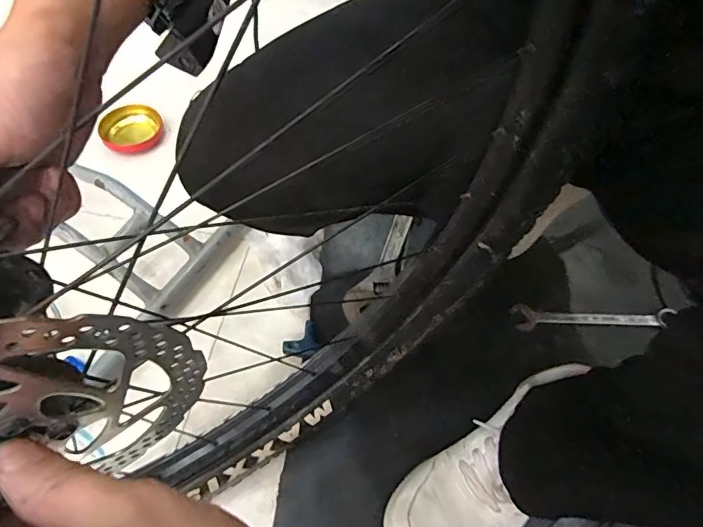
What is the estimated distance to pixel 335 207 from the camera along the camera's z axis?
56.2cm

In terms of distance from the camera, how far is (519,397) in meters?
0.46

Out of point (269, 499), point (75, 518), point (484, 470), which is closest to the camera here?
point (75, 518)

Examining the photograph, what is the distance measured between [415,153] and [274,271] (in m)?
0.26

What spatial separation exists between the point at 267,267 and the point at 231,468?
28.1cm

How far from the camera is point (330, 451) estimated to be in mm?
536

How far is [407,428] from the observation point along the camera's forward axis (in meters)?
0.55

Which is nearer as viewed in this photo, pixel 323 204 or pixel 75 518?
pixel 75 518

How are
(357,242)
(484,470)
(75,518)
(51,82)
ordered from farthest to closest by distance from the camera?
(357,242) → (484,470) → (51,82) → (75,518)

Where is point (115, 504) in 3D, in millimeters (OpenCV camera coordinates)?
(-70, 72, 139)

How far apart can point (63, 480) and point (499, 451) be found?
14.90 inches

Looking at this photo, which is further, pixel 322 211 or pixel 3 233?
pixel 322 211

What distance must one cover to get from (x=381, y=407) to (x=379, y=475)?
3.02 inches

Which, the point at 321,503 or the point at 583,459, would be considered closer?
the point at 583,459

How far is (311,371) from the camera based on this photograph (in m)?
0.46

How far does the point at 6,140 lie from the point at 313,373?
0.31 m

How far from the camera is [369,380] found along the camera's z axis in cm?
47.1

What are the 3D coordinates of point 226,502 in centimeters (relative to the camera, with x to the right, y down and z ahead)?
(-13.2, 25.4, 49.4)

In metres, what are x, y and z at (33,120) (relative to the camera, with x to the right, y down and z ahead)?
(-0.152, -0.068, 0.226)

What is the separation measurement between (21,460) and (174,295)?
1.509 ft

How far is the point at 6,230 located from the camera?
24.4 centimetres

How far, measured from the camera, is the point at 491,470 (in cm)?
43.7

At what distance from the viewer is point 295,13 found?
1108 mm
